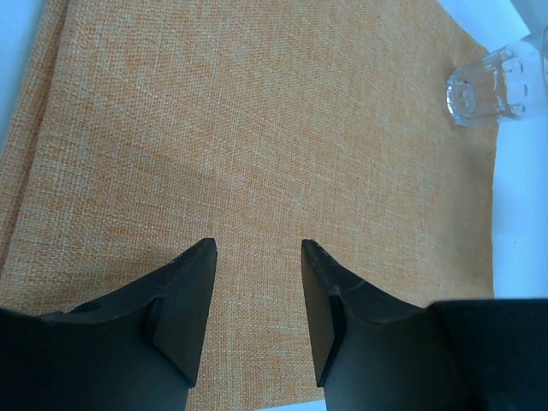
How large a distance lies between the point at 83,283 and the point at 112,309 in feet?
0.253

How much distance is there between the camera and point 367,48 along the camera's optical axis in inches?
10.89

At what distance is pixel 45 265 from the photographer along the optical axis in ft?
0.414

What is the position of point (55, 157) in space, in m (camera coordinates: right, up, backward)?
(-0.086, 0.020, -0.130)

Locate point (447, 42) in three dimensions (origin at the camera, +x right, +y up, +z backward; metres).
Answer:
(0.184, 0.181, -0.357)

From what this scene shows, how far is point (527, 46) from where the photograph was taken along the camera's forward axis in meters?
0.311

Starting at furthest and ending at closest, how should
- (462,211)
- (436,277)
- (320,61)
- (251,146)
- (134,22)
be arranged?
(462,211) > (436,277) > (320,61) > (251,146) > (134,22)

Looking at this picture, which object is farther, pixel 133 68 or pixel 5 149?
pixel 133 68

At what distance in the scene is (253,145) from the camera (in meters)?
0.204

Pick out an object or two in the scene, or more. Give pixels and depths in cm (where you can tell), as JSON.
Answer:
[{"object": "placemat", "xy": [258, 128], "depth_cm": 20.7}, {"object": "glass", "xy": [484, 85]}]

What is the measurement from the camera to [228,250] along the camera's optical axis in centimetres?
18.9

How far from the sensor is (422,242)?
0.310 m

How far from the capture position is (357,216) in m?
0.260

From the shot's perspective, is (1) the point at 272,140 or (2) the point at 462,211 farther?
(2) the point at 462,211

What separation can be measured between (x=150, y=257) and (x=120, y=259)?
0.046ft

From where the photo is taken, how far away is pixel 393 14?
11.71 inches

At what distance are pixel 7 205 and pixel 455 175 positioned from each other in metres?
0.372

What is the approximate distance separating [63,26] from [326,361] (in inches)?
6.43
